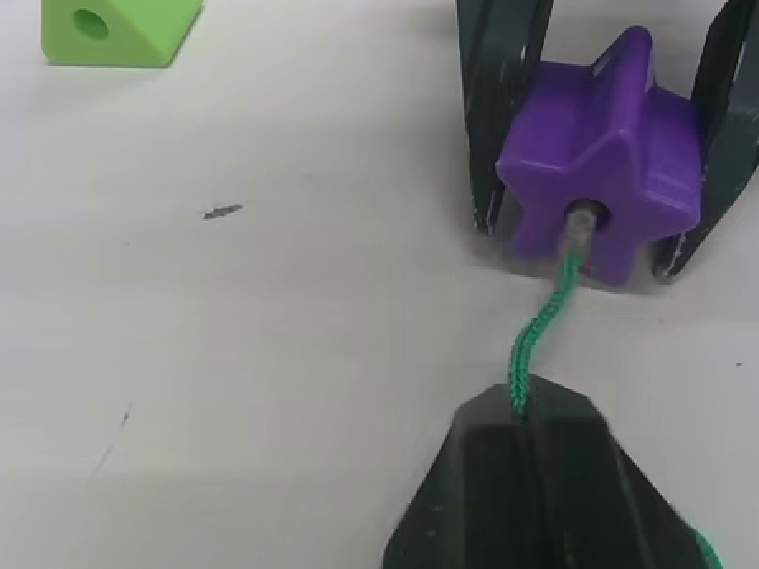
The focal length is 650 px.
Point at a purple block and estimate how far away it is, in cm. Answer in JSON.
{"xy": [599, 134], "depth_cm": 9.6}
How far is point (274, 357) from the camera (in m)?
0.11
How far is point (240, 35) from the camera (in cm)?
16.6
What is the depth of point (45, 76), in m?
0.16
